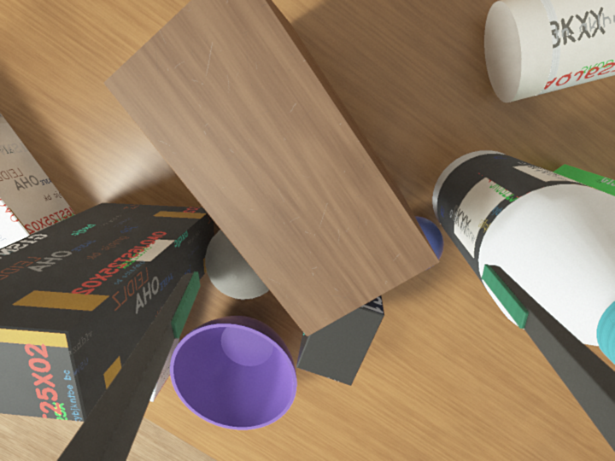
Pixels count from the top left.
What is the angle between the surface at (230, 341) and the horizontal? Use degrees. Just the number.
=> 0
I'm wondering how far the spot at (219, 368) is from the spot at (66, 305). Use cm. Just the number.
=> 19.7
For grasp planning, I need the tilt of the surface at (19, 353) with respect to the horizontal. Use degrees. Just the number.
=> 0
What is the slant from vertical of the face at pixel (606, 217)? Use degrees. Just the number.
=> 29
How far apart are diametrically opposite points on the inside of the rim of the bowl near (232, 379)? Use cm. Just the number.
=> 9.3
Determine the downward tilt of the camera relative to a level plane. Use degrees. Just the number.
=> 70
